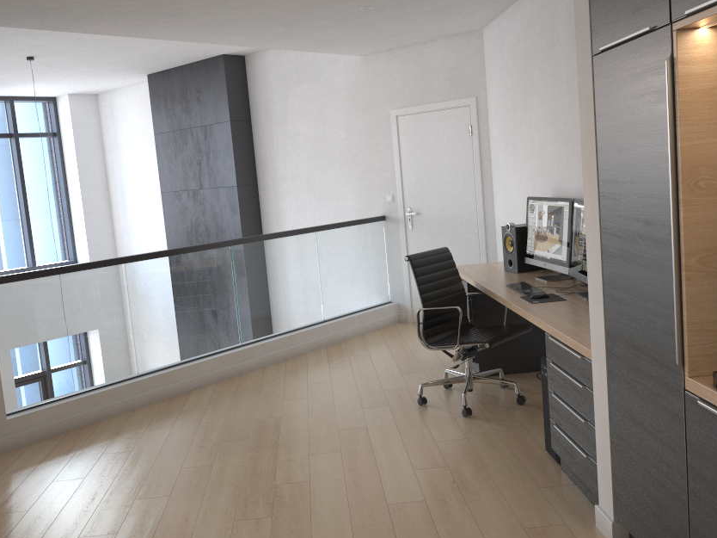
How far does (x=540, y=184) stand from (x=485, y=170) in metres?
1.43

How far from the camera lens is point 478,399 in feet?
16.6

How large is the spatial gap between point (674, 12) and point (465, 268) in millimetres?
3789

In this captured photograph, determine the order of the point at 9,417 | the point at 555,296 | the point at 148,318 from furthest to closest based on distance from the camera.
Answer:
the point at 148,318 → the point at 9,417 → the point at 555,296

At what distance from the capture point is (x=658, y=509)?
8.64ft

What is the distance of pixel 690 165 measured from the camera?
2.26 m

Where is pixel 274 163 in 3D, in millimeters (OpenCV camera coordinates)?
(-958, -1198, 8686)

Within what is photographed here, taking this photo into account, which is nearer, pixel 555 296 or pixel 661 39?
pixel 661 39

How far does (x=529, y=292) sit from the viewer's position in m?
4.56

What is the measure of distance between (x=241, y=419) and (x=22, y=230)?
6.93 m

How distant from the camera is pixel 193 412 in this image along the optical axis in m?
5.29

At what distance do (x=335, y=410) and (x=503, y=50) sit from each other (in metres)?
3.17

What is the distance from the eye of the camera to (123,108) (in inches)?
413

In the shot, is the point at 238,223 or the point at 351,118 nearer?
the point at 351,118

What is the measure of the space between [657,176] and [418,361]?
13.0 feet

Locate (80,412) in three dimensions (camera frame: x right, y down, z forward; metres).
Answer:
(-1.90, 0.98, 5.18)

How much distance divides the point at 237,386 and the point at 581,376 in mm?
3241

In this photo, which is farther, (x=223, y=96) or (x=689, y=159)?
(x=223, y=96)

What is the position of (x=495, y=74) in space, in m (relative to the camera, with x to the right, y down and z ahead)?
(1.15, -1.64, 6.44)

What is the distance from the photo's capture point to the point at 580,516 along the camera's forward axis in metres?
3.32

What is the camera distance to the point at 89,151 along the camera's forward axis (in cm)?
1081

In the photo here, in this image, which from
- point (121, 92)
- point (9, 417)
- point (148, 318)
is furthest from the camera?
point (121, 92)

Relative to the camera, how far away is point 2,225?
10342mm
